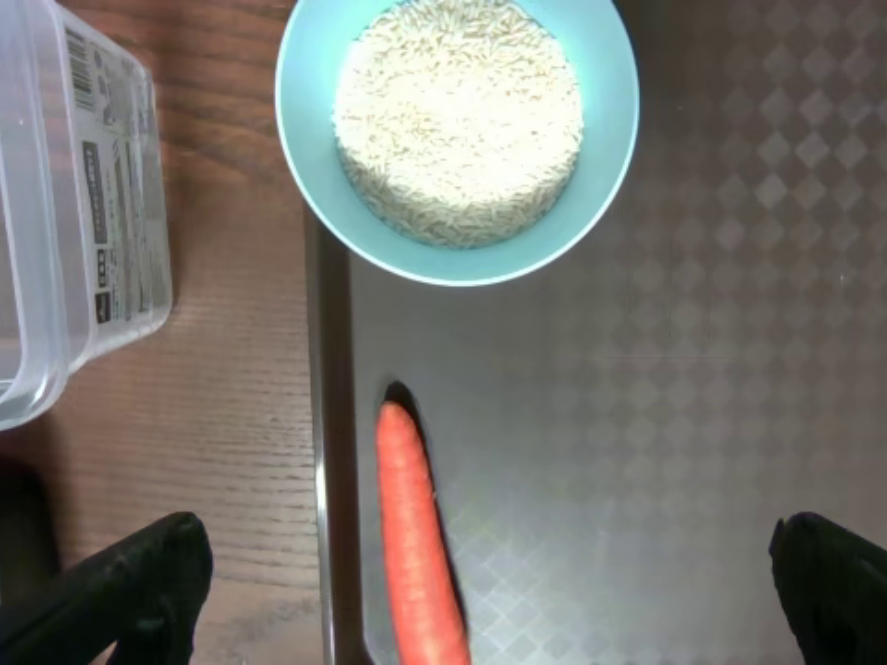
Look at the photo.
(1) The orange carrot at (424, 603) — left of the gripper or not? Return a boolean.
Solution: true
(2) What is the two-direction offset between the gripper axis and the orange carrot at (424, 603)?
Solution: Shift 0.03 meters to the left and 0.14 meters down.
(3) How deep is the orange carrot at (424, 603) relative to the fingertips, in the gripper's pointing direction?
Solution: 0.10 meters in the pointing direction.
